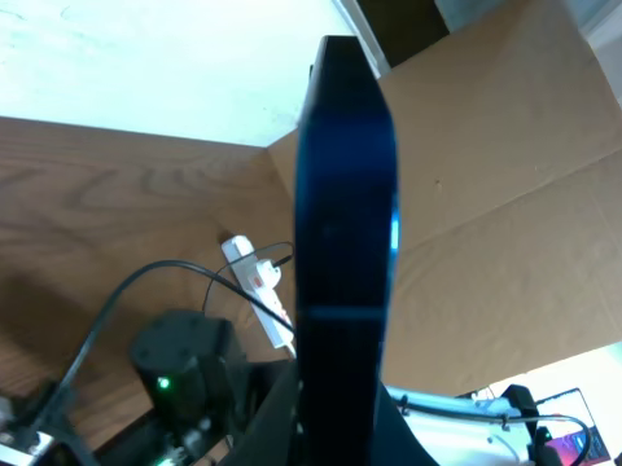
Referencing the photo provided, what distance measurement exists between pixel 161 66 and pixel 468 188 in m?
0.734

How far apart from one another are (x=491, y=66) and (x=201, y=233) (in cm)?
73.1

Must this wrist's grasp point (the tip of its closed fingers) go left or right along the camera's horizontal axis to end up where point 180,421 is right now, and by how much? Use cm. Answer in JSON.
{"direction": "left", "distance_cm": 9.8}

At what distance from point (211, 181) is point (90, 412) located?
485mm

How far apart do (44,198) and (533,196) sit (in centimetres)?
92.9

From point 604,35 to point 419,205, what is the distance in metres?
2.584

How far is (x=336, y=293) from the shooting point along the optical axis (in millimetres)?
54

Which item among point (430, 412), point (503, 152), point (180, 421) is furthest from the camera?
point (503, 152)

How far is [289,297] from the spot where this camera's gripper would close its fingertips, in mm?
786

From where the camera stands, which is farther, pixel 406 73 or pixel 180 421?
pixel 406 73

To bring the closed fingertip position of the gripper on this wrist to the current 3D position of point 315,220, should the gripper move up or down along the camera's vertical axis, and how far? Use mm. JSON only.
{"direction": "up", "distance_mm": 35}

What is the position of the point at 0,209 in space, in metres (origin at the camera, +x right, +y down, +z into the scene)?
(-0.298, -0.023, 0.418)

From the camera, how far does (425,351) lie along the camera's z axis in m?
1.079

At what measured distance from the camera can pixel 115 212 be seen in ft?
1.809

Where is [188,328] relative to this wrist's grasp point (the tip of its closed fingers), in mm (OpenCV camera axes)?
(-92, 35, 213)

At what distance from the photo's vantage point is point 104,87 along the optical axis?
0.504 meters

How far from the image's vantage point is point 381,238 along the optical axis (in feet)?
0.169

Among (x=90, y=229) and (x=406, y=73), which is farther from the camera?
(x=406, y=73)

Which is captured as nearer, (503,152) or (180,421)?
(180,421)

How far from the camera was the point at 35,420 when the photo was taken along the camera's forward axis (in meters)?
0.272

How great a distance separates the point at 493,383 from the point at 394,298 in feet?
1.063

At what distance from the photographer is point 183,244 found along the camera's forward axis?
0.643m

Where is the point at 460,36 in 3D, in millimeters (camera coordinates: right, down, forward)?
(342, -447, 938)

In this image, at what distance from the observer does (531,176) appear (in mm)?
933

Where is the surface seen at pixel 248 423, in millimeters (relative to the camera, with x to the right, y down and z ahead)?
(-48, 149, 329)

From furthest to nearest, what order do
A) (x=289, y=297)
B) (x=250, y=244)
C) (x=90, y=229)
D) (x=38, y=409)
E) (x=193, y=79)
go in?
(x=289, y=297) > (x=250, y=244) > (x=193, y=79) > (x=90, y=229) > (x=38, y=409)

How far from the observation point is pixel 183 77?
56.1 centimetres
